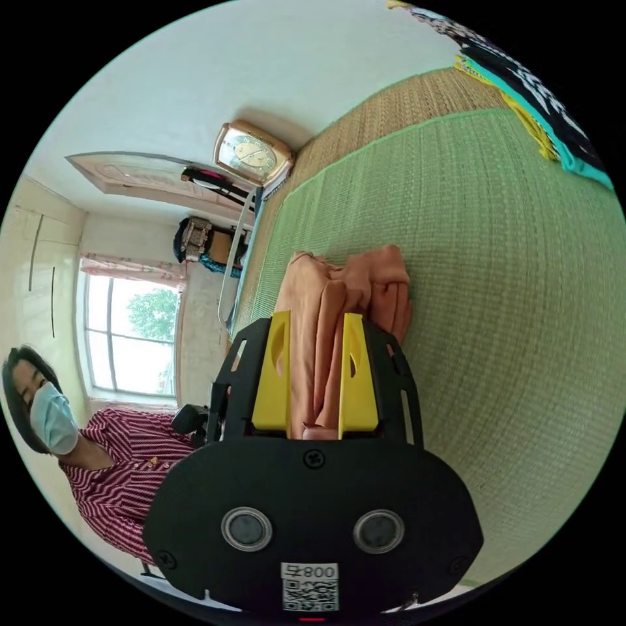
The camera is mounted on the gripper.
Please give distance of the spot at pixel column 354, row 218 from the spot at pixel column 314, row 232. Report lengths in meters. around 0.127 meters
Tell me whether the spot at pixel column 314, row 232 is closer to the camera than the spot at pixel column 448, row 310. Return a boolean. false
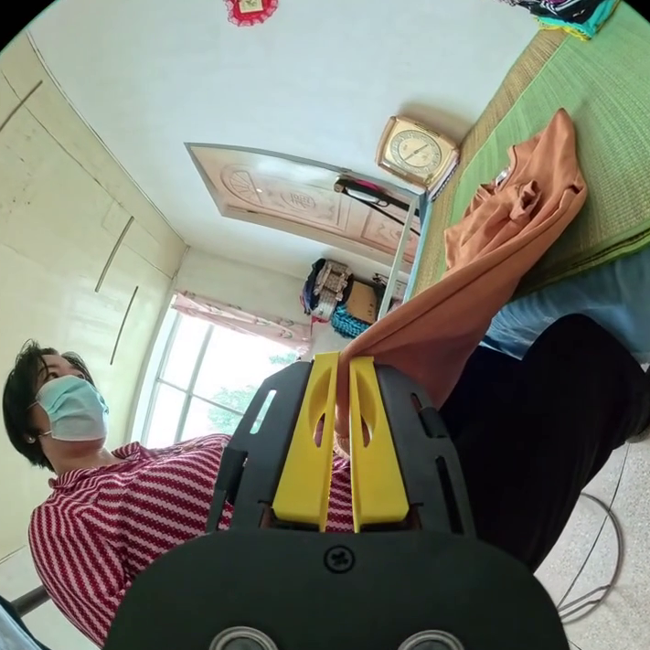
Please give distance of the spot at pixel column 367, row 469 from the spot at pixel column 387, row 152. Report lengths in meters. around 1.412 meters
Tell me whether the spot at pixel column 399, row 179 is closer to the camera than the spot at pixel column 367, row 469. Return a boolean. false
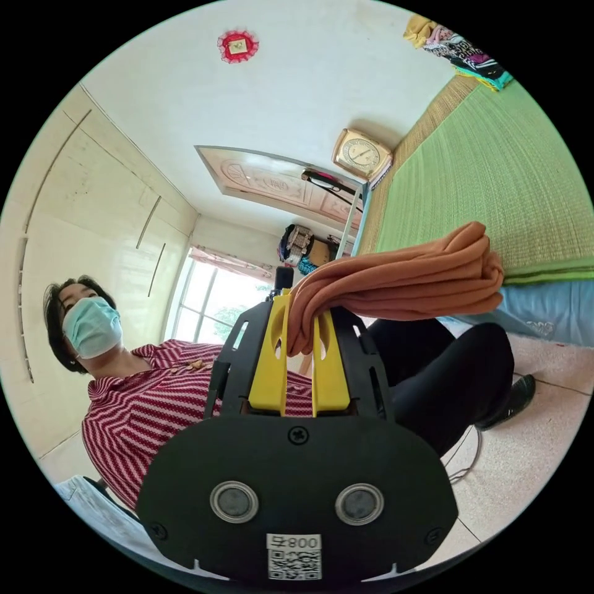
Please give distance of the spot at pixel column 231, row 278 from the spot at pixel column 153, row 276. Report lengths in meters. around 1.454 meters
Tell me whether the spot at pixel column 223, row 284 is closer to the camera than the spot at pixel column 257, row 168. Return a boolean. false
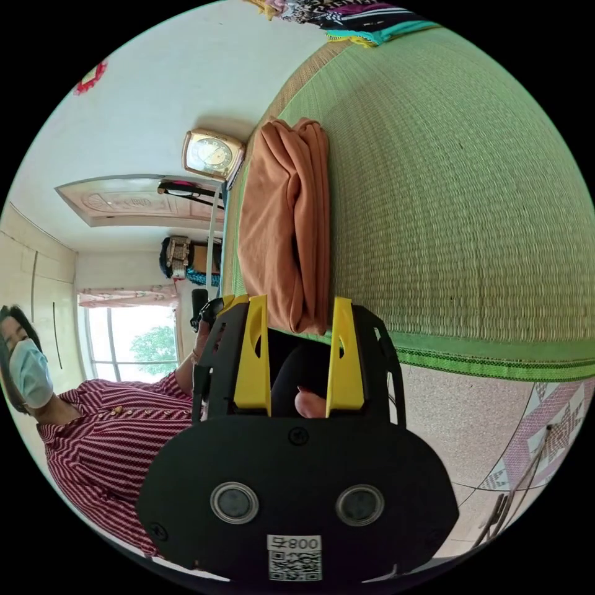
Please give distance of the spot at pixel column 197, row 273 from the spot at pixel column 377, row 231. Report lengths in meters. around 2.404 meters
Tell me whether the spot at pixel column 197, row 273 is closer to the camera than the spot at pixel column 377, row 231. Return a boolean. false
